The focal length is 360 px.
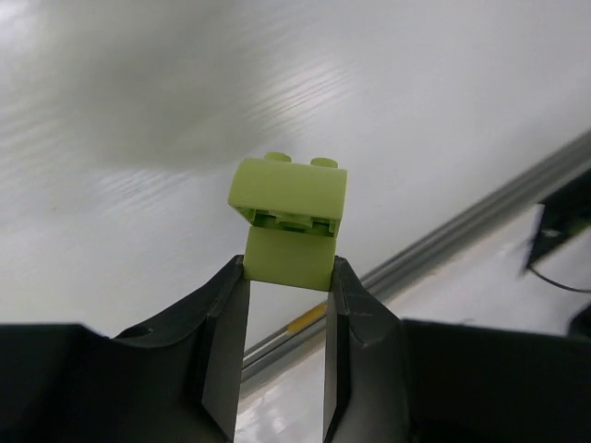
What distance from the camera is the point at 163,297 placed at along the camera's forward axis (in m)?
0.208

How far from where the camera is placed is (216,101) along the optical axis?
0.162 metres

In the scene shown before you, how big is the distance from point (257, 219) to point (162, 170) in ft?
0.240

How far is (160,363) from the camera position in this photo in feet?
0.172

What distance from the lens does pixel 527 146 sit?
0.968 feet

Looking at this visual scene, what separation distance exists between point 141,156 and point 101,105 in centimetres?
2.6

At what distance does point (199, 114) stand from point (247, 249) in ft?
0.250

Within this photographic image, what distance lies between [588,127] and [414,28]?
243 mm

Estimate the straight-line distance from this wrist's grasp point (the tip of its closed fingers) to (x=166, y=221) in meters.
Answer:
0.070

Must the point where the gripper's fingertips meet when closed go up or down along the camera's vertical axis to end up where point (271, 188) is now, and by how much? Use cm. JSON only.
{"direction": "up", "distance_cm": 2.7}

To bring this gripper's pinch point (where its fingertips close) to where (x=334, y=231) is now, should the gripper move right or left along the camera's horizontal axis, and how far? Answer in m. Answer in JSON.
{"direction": "right", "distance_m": 0.018}

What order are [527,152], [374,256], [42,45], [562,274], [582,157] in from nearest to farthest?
[42,45] < [374,256] < [527,152] < [582,157] < [562,274]

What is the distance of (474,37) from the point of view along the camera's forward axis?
20.9 cm

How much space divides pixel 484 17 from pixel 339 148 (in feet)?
0.364

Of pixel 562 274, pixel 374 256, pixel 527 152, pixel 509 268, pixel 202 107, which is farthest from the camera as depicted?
pixel 562 274

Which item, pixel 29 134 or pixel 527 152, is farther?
pixel 527 152

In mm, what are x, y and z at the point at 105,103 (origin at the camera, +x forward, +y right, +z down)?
(143, -75, -48)

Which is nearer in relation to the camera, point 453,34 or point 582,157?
point 453,34

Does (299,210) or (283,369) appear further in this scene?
(283,369)

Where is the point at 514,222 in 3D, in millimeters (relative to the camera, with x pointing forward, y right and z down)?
(343, 209, -2)

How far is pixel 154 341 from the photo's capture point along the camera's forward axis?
0.063m

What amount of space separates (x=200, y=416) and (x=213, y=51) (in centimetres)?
13.6

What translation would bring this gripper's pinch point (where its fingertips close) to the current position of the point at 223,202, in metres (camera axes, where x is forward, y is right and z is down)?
(0.043, -0.032, -0.028)

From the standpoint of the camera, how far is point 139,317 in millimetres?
208

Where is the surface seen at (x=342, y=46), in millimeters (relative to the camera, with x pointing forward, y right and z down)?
(175, 23, -87)

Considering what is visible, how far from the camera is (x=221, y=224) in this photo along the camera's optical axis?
0.199m

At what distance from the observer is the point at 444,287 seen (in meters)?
0.350
